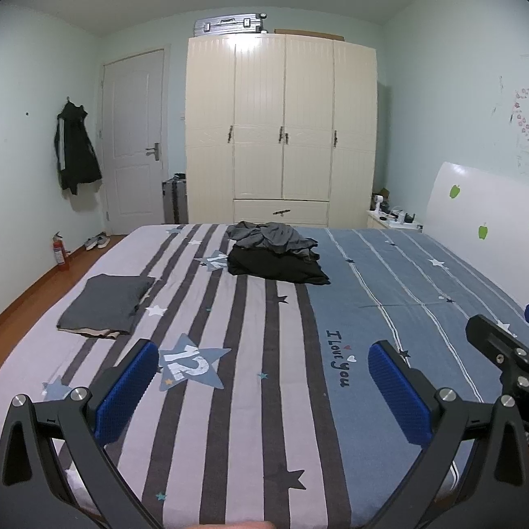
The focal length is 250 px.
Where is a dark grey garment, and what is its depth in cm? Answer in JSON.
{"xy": [107, 305], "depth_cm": 67.4}
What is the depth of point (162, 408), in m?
0.419
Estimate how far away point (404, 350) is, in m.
0.571
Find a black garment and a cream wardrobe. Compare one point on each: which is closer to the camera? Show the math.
Black garment: at (254, 261), depth ≈ 91.8 cm
Cream wardrobe: at (281, 112), depth ≈ 168.6 cm
Compare the depths: 91.8 < 168.6
Closer to the camera: black garment
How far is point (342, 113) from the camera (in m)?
1.676
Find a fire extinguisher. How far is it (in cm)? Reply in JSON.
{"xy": [59, 250], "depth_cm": 175.3}
